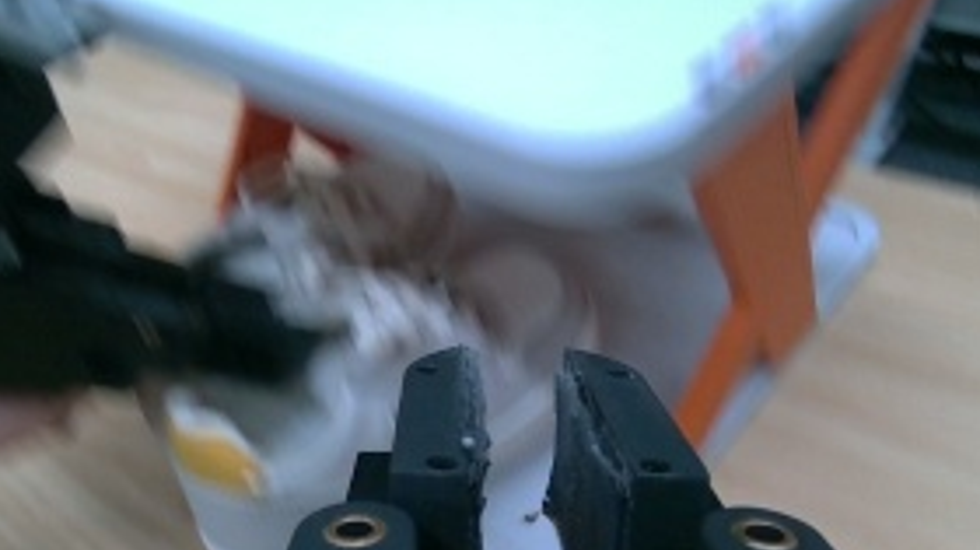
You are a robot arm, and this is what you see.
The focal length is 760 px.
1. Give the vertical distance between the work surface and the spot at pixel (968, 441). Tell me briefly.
Its height is 0.0 inches.
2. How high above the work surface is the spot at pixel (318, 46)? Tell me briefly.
Its height is 6.8 inches.
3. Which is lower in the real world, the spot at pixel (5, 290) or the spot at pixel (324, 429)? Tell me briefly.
The spot at pixel (324, 429) is lower.
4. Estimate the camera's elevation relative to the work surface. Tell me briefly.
The camera is at 9.6 inches.
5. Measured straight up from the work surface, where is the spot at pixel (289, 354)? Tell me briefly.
Its height is 3.3 inches.
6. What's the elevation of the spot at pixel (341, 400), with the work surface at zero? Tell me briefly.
It's 3.0 inches up.
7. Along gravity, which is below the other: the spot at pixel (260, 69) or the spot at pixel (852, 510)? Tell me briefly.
It's the spot at pixel (852, 510).
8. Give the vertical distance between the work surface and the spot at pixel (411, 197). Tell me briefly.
Its height is 3.0 inches.
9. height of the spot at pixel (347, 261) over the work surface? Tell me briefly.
Its height is 3.0 inches.
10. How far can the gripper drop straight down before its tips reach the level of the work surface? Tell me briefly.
The drop is 6.1 inches.
